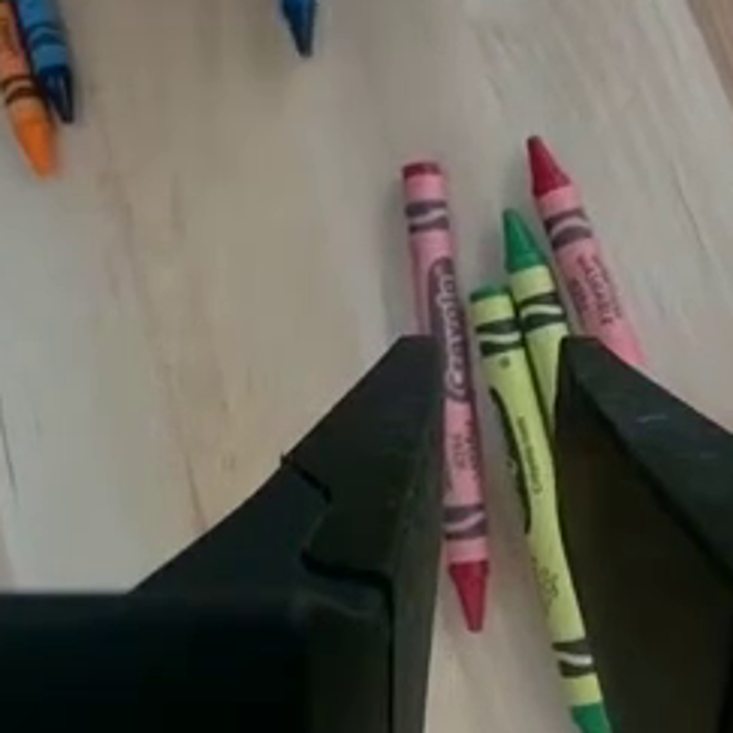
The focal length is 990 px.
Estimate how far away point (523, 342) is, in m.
0.19
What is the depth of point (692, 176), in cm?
19.7
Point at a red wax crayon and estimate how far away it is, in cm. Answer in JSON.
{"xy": [423, 185], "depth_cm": 20.2}
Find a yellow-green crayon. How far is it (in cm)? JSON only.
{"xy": [493, 309], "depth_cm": 19.3}
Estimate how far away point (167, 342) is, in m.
0.21
